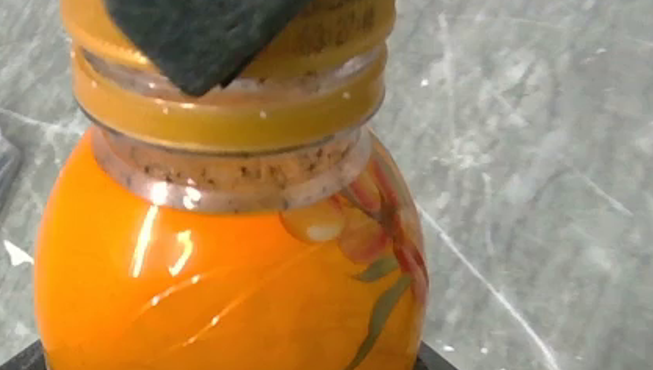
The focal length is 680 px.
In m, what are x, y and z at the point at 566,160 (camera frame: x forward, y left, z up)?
(0.373, -0.126, 0.012)

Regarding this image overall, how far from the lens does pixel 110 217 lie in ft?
0.272

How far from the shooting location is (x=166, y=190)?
0.080m

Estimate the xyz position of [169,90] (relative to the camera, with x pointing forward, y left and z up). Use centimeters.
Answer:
(7.2, 1.7, 1.0)

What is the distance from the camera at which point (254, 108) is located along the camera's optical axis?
73 millimetres

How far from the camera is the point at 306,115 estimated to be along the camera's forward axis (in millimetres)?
76

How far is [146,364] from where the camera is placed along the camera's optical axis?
8.3cm

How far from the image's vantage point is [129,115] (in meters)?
0.075

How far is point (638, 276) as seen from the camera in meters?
0.343

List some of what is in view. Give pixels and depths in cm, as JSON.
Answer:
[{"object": "orange cap", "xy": [334, 27], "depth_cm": 7.2}, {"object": "orange bottle", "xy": [235, 333], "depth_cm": 8.1}]

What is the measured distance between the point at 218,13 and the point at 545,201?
0.329 m

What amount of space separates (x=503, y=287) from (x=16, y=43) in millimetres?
372

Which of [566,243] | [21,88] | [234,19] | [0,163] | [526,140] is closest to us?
[234,19]

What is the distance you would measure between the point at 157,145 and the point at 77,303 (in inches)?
1.02

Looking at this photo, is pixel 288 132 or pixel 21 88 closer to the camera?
pixel 288 132

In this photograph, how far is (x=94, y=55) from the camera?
0.075 m

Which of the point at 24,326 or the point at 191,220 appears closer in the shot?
the point at 191,220

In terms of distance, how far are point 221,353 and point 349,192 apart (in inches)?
1.02
